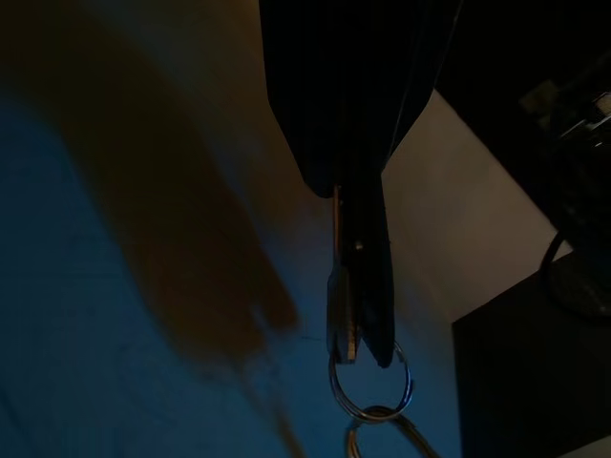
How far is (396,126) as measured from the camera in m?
0.069

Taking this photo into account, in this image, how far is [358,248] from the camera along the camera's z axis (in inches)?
2.78

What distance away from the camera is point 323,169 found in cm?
8.0

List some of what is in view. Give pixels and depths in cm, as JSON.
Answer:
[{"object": "keys", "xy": [345, 315], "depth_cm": 7.3}]
